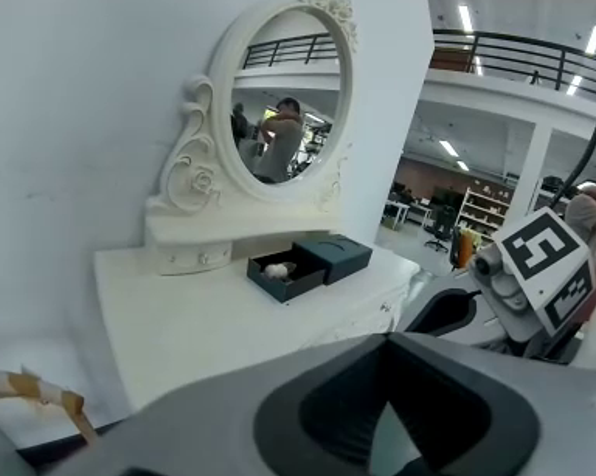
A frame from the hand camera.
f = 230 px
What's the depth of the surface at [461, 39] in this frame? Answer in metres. 2.499
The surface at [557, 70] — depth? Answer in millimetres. 1596
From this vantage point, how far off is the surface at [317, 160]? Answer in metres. 0.972
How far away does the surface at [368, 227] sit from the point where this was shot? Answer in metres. 1.537
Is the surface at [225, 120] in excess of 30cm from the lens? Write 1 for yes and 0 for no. 1
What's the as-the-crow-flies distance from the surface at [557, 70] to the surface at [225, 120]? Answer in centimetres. 474.5
